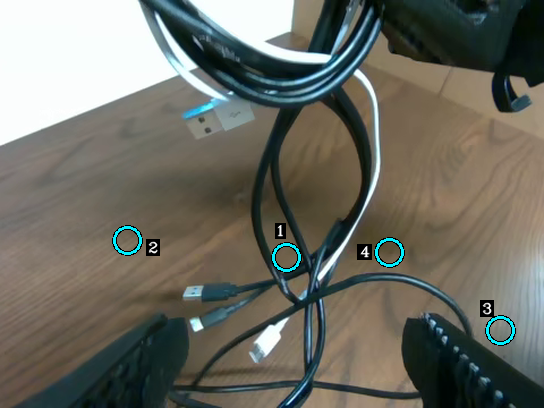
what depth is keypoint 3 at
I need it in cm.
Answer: about 40.1 centimeters
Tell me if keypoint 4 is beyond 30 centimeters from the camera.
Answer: yes
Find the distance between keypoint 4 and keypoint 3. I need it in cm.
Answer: about 15.2 centimeters
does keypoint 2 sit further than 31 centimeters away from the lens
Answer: yes
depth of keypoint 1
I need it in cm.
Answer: about 44.5 centimeters
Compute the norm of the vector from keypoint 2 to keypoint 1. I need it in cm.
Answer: about 18.7 centimeters
